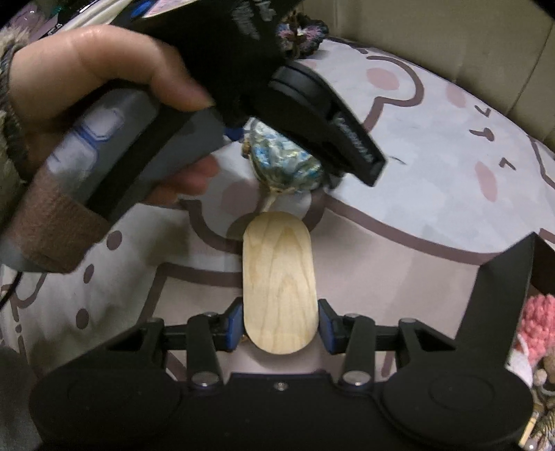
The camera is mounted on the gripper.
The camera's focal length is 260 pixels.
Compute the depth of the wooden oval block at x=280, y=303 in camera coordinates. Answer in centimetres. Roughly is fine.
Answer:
The camera is 13 cm from the wooden oval block at x=280, y=303.
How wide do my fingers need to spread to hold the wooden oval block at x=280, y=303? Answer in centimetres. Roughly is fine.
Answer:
It's about 4 cm across.
